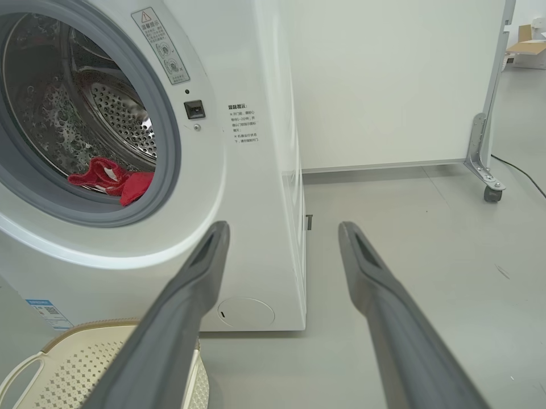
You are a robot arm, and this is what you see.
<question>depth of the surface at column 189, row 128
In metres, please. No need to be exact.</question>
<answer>0.34m.</answer>
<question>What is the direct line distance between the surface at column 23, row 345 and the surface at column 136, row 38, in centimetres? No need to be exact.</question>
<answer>74cm.</answer>
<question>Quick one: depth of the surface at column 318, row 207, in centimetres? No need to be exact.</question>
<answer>93cm.</answer>
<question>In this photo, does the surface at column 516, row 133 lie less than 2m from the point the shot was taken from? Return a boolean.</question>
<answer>True</answer>
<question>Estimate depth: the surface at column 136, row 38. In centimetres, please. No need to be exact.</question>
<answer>29cm.</answer>
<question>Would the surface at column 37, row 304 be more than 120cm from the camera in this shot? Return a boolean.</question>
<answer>False</answer>
